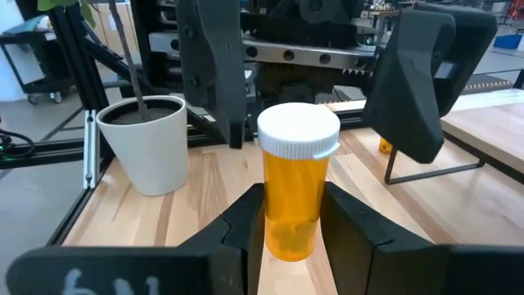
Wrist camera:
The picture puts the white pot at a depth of 39.7 centimeters.
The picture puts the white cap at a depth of 8.5 centimeters.
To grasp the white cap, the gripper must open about 2.6 centimeters.
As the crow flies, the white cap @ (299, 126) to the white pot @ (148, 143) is 36.3 centimeters.
